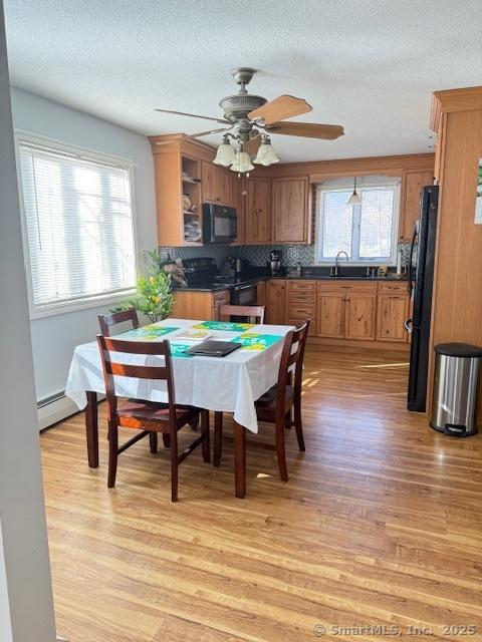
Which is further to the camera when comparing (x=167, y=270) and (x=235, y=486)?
(x=167, y=270)

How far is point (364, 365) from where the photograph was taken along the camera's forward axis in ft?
16.4

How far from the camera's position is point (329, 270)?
20.9 ft

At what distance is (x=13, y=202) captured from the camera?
98cm

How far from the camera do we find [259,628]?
1.60m

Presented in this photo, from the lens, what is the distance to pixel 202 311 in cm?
477

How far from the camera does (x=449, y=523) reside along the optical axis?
2180 mm

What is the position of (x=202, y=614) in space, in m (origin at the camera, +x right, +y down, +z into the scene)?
(-0.15, 1.12, 1.66)

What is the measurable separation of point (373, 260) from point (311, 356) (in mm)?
1778

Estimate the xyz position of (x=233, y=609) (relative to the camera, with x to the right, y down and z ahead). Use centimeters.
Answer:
(-3, 112, 168)

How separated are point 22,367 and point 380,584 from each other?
5.44 ft

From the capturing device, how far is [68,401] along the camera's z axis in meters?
3.59

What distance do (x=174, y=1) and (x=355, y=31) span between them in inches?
36.8

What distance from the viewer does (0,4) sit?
894mm

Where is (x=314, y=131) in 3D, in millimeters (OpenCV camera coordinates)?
(440, -1129, 2592)

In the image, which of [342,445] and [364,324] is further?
[364,324]

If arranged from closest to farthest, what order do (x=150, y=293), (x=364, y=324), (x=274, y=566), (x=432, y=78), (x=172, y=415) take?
(x=274, y=566) < (x=172, y=415) < (x=432, y=78) < (x=150, y=293) < (x=364, y=324)

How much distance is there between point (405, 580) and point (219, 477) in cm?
116

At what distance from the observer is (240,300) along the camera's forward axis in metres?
5.32

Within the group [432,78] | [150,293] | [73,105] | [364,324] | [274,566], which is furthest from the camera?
[364,324]

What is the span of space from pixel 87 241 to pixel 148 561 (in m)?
2.74

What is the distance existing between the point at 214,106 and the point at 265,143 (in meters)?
1.18

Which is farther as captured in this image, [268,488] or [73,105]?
[73,105]
